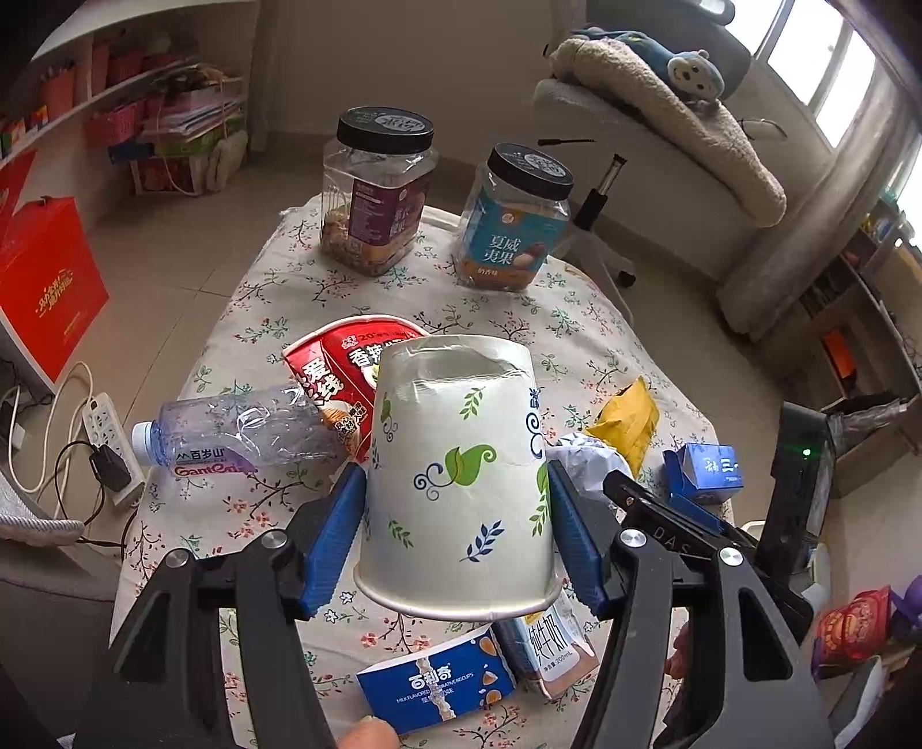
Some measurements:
estimated width of the paper cup at pixel column 456, row 529 (metres): 0.053
depth reading for the squashed plastic bottle (metres): 0.196
sensor-to-crushed red noodle cup at pixel column 334, row 360 distance (metres): 0.222
